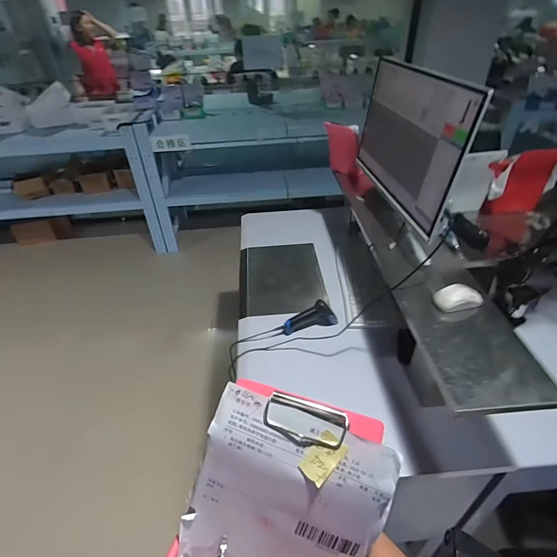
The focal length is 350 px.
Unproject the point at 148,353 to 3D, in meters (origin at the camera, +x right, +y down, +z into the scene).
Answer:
(-0.656, 0.380, 1.793)

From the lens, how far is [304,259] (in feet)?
4.296

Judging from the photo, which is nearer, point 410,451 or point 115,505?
point 410,451

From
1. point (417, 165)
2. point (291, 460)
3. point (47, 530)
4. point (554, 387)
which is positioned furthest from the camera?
point (47, 530)

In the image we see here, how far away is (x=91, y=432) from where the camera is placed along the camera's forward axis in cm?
149.1

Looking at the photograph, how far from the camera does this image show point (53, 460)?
1415 millimetres

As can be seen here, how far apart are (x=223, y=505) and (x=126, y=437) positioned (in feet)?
4.726

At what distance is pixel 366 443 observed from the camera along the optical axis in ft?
0.902

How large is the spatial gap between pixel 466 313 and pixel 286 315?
49.0cm

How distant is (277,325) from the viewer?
103.8 centimetres

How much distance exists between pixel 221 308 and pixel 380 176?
142.9cm

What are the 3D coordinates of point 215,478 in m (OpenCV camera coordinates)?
(-0.051, 0.162, 0.287)

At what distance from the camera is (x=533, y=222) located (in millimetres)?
1003

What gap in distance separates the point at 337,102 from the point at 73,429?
2.510 metres

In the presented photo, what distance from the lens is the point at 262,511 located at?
28.4cm

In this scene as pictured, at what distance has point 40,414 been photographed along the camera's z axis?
147.8cm

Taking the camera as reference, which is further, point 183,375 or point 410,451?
point 183,375

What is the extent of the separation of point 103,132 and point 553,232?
2.635 meters

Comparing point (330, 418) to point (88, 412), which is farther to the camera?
point (88, 412)

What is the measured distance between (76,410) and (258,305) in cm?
102.5

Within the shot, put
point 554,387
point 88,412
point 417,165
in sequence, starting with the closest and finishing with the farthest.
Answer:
point 554,387, point 417,165, point 88,412

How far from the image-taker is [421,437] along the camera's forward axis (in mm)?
782

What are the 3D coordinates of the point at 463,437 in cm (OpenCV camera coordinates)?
(39.7, 34.1, 76.0)
